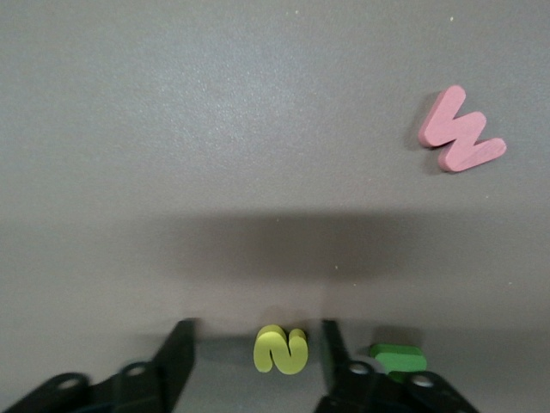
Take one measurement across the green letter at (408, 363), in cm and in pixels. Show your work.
True size ≈ 2.0 cm
Endpoints: (381, 363), (426, 363)
Apparent size = 426 - 381 = 45 px
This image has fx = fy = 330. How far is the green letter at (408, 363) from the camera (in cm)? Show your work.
Distance = focal length · true size / apparent size = 330 · 2.0 / 45 = 14.7 cm
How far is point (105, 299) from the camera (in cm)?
15.5
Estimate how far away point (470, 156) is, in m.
0.14
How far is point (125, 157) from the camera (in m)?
0.15
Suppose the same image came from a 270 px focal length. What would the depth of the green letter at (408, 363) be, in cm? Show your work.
Distance = focal length · true size / apparent size = 270 · 2.0 / 45 = 12.0 cm
